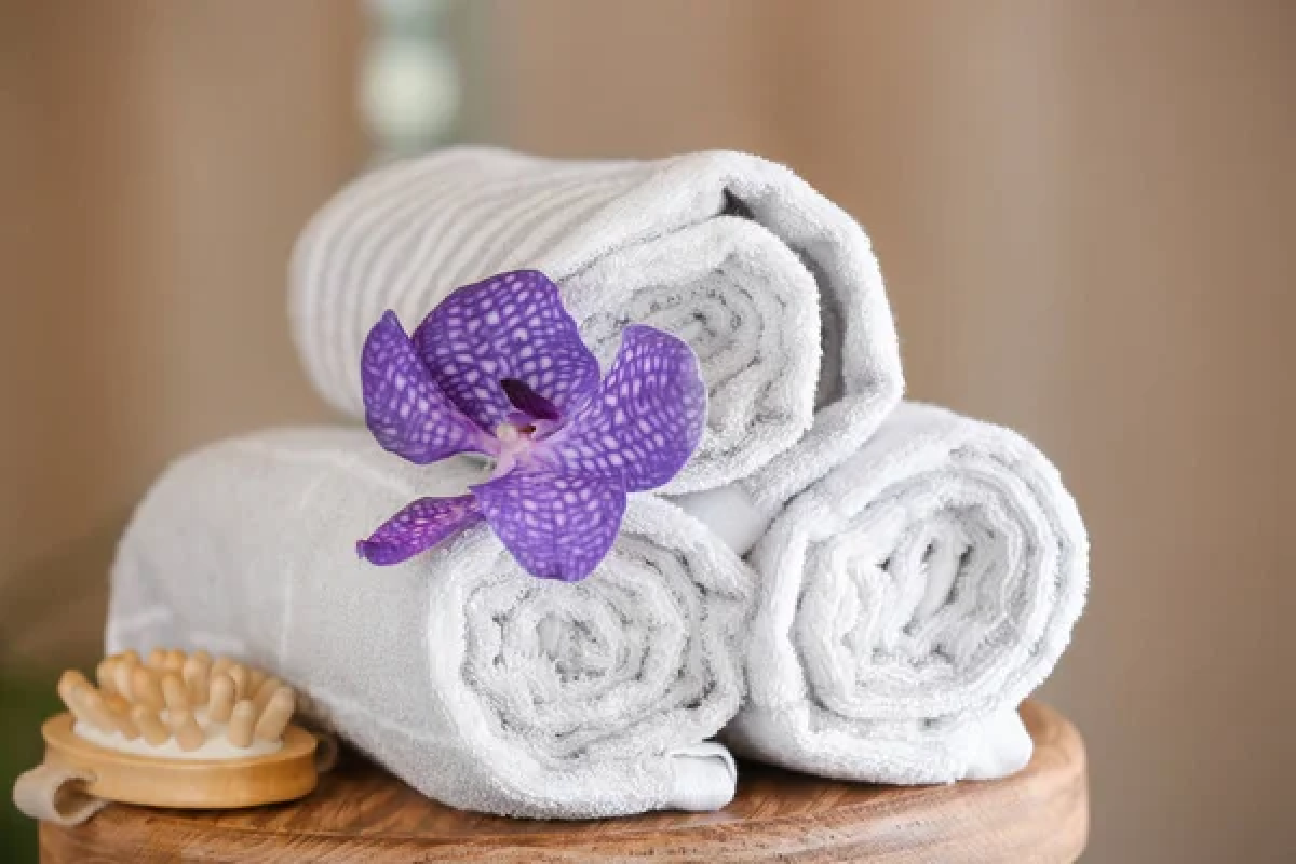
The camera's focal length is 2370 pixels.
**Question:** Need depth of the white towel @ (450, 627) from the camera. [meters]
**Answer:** 0.736 m.

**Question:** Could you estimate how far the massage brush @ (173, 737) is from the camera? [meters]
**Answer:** 0.794 m.

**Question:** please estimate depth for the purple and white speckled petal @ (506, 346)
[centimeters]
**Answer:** 72.5 cm.

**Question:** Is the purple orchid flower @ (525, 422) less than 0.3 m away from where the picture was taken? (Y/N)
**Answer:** N.

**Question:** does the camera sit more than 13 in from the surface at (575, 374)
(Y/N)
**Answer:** Y.

